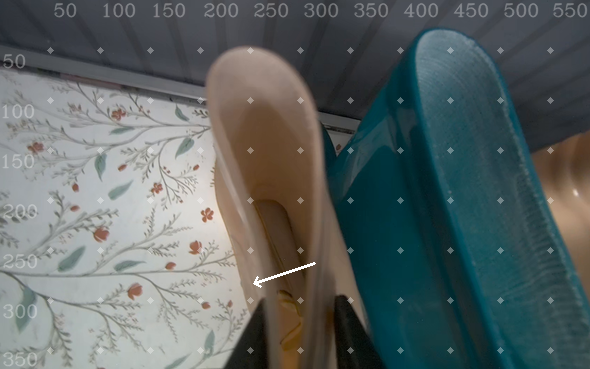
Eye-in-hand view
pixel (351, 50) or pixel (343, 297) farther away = Pixel (351, 50)
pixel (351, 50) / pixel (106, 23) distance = 30.2 centimeters
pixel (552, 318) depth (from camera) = 8.6 centimeters
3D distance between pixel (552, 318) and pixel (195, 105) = 38.3 centimeters
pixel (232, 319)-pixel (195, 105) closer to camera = Pixel (232, 319)
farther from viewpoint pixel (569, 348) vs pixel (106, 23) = Pixel (106, 23)
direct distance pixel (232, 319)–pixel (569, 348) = 28.6 centimeters
